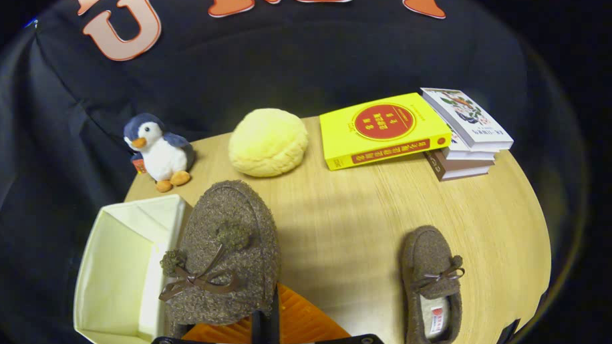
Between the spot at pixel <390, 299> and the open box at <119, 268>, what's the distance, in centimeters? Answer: 46.0 centimeters
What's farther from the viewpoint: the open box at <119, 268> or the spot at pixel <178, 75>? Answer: The spot at pixel <178, 75>
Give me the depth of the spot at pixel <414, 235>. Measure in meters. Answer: 0.287 meters
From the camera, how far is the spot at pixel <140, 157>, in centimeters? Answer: 44.8 centimeters
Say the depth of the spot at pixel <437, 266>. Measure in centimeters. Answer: 23.0 centimeters
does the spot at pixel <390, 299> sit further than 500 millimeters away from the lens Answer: No
